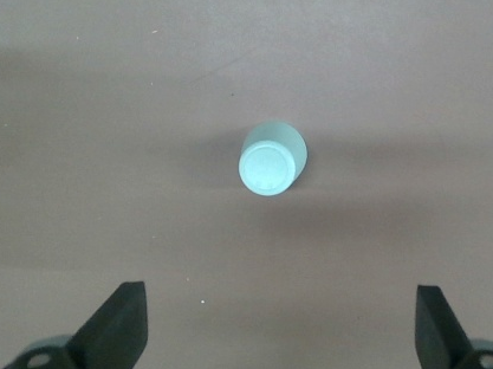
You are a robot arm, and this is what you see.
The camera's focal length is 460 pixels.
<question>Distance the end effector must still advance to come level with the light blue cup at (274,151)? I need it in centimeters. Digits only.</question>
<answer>28.5</answer>
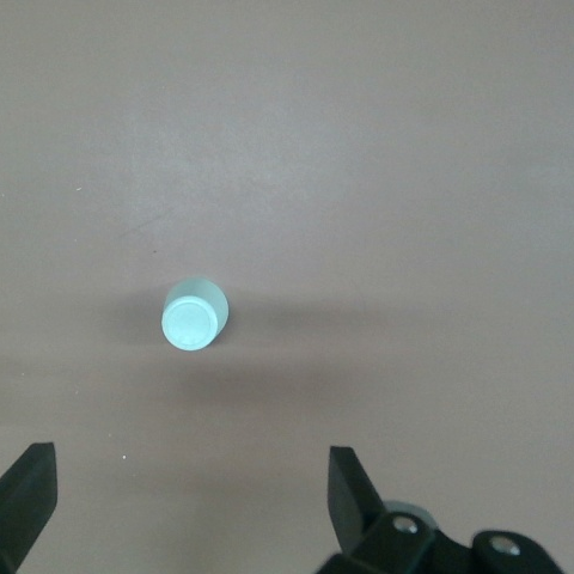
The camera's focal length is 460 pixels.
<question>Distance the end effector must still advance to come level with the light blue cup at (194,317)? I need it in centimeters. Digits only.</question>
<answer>29.6</answer>
